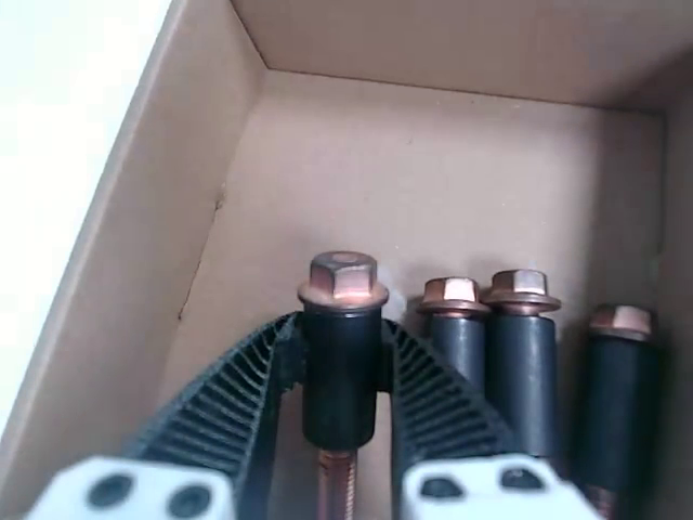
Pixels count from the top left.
Q: Straight-line distance, pixel (549,140) to the sleeved bolt @ (341,359)? No need to be exact.
A: 103 mm.
Q: Depth to the cardboard box @ (164,217), please. No need to be exact.
A: 149 mm.
Q: Give me the direct distance from the cardboard box @ (164,217) to pixel (524,472). No need to be exact.
A: 121 mm.
Q: How far is pixel (491,450) from pixel (627,282)? No need to be exact.
A: 85 mm.
Q: Tell me the distance between the camera and the sleeved bolt @ (341,359). No need to be exact.
A: 119 mm.
Q: So which is further, pixel (491,450) or pixel (309,259)?
A: Pixel (309,259).
